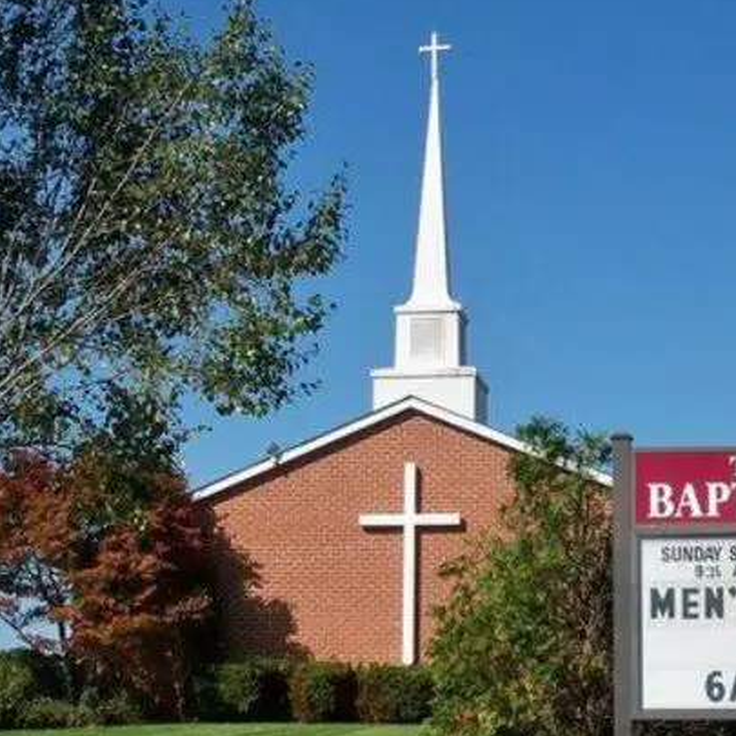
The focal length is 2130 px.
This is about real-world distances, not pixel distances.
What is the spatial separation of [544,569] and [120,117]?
688cm

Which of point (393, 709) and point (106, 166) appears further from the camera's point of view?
point (393, 709)

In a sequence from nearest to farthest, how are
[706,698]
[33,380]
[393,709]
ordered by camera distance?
1. [706,698]
2. [33,380]
3. [393,709]

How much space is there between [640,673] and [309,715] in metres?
24.2

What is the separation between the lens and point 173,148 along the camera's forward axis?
20210 mm

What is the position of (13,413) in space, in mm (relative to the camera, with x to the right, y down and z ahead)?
(-3393, 433, 20503)

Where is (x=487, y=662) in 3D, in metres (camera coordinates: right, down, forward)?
(0.94, 2.30, 16.67)

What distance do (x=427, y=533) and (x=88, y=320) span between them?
22990 mm

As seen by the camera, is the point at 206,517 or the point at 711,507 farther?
the point at 206,517

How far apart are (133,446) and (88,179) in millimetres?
2648

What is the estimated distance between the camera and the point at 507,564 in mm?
16749

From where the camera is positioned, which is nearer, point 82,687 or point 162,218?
point 162,218

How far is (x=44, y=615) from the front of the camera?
130 ft

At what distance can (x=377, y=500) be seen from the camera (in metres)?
43.4

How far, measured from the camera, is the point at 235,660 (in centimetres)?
4191

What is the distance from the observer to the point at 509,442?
141 ft

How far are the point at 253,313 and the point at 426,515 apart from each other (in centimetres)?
2308

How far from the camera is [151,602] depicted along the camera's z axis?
40190 mm

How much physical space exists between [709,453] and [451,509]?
27.1 m

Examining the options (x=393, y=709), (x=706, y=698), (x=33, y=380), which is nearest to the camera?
(x=706, y=698)

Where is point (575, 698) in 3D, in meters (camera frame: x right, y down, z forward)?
(1.60, 2.55, 16.44)

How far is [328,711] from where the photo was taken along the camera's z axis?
3953 cm

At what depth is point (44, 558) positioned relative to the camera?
39.2 m
